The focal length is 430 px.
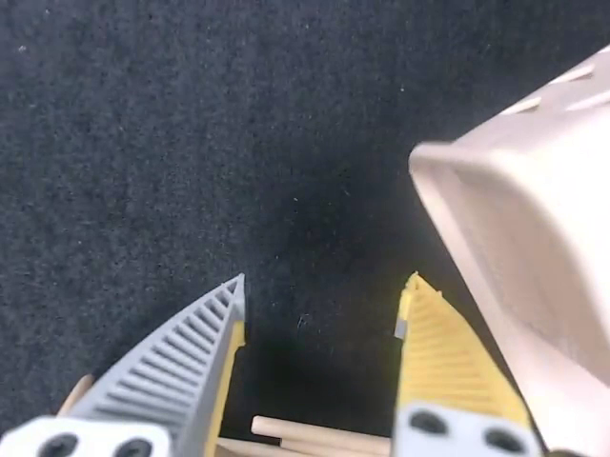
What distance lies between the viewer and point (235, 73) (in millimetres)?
128

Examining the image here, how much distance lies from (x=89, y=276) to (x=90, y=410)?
0.067m

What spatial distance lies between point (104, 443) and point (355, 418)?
104 mm

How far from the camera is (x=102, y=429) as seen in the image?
0.233ft

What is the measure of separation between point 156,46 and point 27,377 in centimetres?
11.4

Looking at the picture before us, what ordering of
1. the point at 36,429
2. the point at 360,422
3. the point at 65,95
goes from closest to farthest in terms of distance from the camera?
1. the point at 36,429
2. the point at 65,95
3. the point at 360,422

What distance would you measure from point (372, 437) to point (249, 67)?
0.128 metres

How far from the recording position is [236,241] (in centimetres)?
13.7

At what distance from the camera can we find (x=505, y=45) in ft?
0.431

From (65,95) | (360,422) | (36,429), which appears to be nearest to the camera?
(36,429)

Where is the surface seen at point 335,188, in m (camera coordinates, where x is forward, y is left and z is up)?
(0.136, -0.013, 0.011)

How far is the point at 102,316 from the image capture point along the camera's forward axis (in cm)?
14.0

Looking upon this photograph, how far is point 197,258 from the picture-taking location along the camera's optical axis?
13.8 centimetres

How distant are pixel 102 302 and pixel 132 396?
65 millimetres

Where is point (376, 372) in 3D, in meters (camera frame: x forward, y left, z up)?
(0.149, -0.029, -0.052)

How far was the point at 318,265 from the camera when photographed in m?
0.141

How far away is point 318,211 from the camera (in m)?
0.137

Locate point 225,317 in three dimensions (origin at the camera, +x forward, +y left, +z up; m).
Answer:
(0.107, 0.017, -0.023)

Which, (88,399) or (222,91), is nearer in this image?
(88,399)

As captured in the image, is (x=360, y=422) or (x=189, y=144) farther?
(x=360, y=422)

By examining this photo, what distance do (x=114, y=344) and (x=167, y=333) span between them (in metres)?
0.053

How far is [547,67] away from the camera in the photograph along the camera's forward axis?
0.437 ft

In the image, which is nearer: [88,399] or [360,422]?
[88,399]
